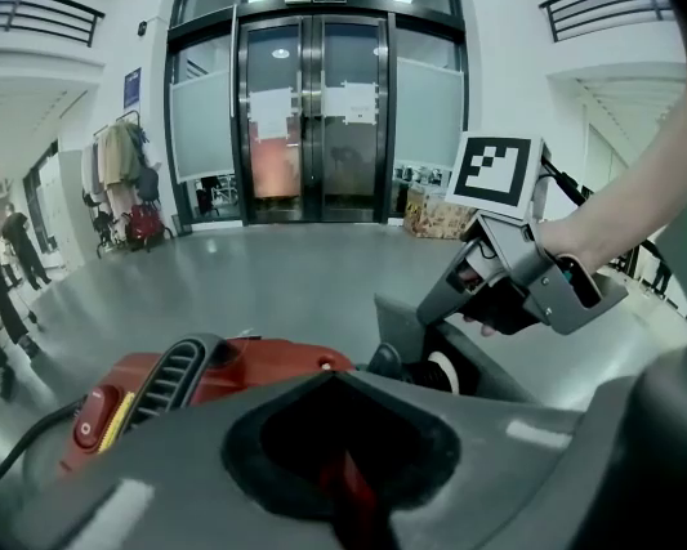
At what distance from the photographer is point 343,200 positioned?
2081mm

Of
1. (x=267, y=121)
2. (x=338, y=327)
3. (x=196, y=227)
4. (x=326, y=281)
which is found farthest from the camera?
(x=196, y=227)

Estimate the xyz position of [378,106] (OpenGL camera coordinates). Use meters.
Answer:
(0.373, 1.712, -1.595)

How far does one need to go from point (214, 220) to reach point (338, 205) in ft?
4.946

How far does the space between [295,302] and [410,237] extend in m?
1.372

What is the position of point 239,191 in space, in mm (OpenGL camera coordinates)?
(-1138, 928, -1866)

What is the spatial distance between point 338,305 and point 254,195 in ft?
5.926

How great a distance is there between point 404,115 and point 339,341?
226.4 centimetres

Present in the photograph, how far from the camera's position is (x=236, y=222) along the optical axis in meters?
2.048

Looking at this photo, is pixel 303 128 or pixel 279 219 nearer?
pixel 303 128

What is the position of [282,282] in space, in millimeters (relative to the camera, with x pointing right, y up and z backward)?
(-336, -43, -1044)

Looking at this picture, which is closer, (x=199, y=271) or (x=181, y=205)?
(x=199, y=271)

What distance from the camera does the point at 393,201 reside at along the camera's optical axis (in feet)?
7.073

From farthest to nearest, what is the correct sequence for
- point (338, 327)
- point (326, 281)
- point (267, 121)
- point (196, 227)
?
point (196, 227)
point (267, 121)
point (326, 281)
point (338, 327)

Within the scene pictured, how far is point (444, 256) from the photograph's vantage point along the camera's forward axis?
4.786 feet

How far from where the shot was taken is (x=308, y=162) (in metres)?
1.854

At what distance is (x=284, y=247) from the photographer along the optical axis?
1.502 meters

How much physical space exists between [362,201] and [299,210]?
72.0 cm

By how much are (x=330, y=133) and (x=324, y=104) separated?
0.304 m

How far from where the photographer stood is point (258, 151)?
1745 millimetres

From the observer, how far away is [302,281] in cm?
106.4

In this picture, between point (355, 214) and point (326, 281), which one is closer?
point (326, 281)

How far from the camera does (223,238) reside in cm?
171.6
